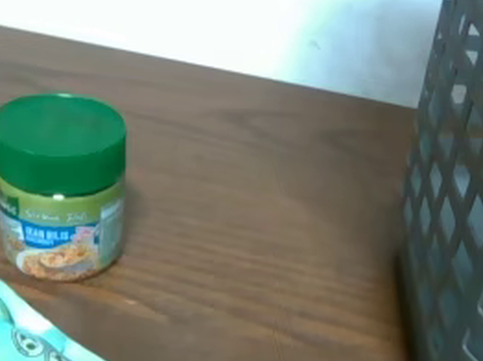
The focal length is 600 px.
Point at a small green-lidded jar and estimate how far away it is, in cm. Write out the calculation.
Position in the image: (58, 131)
Edges: (58, 94), (58, 279)
Size in pixels = 279 - 94 = 185 px
Actual size: about 9.9 cm
Depth = focal length * actual size / size in pixels = 600 * 9.9 / 185 = 32.1 cm
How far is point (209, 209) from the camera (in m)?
0.415
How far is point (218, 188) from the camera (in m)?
0.436
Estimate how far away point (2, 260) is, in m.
0.337
